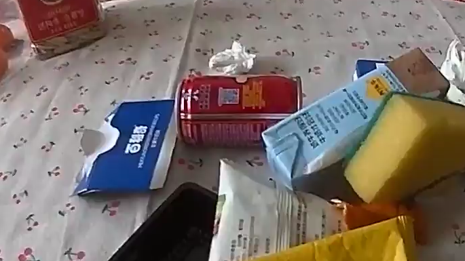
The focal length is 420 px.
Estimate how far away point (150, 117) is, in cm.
29.3
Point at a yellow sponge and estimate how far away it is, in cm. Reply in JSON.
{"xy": [421, 140], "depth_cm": 20.8}
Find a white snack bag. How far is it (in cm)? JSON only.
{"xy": [259, 219], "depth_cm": 21.2}
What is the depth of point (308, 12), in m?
0.454
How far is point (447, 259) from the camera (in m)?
0.246
